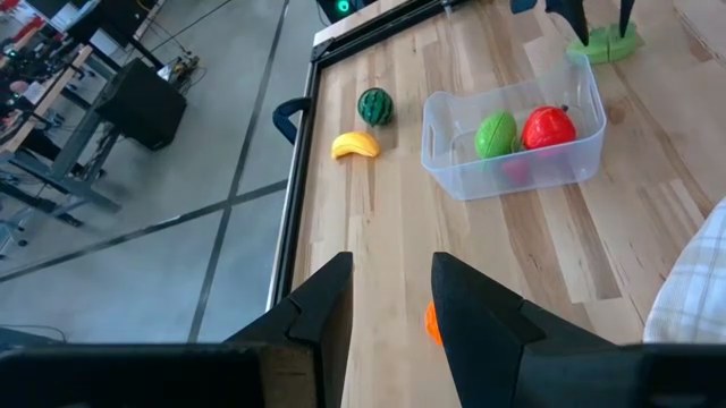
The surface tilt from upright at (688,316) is 80 degrees.
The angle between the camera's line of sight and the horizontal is 46 degrees.
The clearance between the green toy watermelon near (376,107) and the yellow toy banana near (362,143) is 2 cm.
